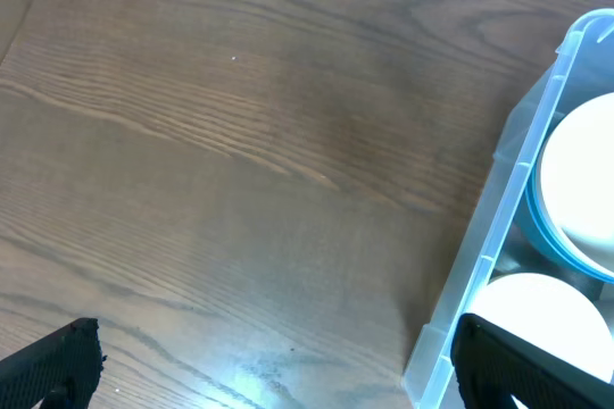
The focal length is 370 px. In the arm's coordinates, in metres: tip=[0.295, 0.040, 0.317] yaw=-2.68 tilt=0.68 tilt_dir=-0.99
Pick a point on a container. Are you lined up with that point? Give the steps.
Container: pixel (588, 73)
Where the gripper would land if it went straight down: (294, 298)
Error right in the picture ≈ 0.290 m
Error up in the picture ≈ 0.220 m
Picture right, in the arm's axes = (cos(yaw), sin(yaw)) = (cos(-2.68), sin(-2.68)) = (-0.895, -0.445)
Picture up, in the arm's axes = (-sin(yaw), cos(yaw)) = (0.445, -0.895)
Move = error right × picture right + error up × picture up = 0.290 × (-0.895, -0.445) + 0.220 × (0.445, -0.895) = (-0.162, -0.326) m
New position = tip + move = (0.295, 0.040) + (-0.162, -0.326) = (0.133, -0.286) m
Distance to move = √((-0.162)² + (-0.326)²) = 0.364 m
Lined up (within 0.02 m)? 0.364 ≥ 0.02, so no
